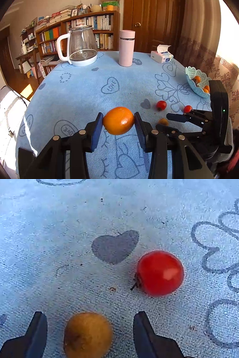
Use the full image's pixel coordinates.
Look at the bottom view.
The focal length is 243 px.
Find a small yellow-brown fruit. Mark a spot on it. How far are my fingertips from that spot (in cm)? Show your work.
Where the fingertips would meet: at (90, 324), depth ≈ 12.9 cm
Small yellow-brown fruit: at (88, 337), depth ≈ 11.3 cm
Forward = object depth - fingertip depth = 11.3 - 12.9 = -1.6 cm
Right of the fingertips ≈ -0.1 cm
Down from the fingertips ≈ 0.2 cm
Total distance = sqrt(forward^2 + right^2 + down^2) = sqrt((-1.6)^2 + (-0.1)^2 + 0.2^2) = 1.6 cm
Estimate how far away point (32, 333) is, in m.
0.099
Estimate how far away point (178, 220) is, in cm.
18.8
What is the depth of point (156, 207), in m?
0.202
